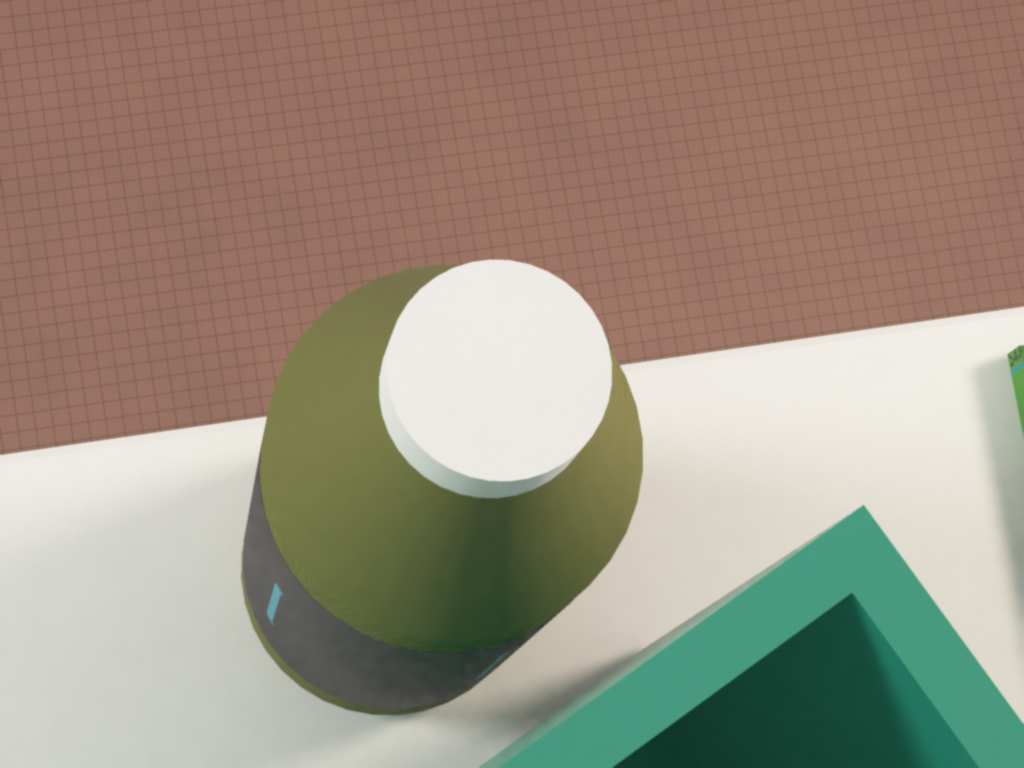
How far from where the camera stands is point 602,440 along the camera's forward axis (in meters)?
0.379

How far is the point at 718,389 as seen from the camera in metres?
0.539

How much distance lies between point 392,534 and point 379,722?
0.148m

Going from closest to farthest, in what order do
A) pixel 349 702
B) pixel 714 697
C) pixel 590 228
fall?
pixel 714 697 → pixel 349 702 → pixel 590 228

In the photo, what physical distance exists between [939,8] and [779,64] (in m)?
0.091

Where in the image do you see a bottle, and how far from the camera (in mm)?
[436,482], 353 mm

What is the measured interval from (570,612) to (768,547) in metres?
0.043

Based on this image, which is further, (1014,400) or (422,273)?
(1014,400)

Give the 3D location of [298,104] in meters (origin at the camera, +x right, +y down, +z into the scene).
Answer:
(-0.105, -0.138, 1.289)

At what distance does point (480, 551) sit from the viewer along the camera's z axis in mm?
373

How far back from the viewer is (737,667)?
1.159 feet

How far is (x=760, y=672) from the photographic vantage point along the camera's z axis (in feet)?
1.391

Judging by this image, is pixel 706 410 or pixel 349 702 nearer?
pixel 349 702

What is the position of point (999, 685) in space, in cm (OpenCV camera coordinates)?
(9.9, 6.1, 53.3)

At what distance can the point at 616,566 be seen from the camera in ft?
1.732

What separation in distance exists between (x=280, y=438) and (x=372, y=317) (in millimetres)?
24

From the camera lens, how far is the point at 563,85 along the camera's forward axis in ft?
4.294

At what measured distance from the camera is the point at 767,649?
35.4 centimetres
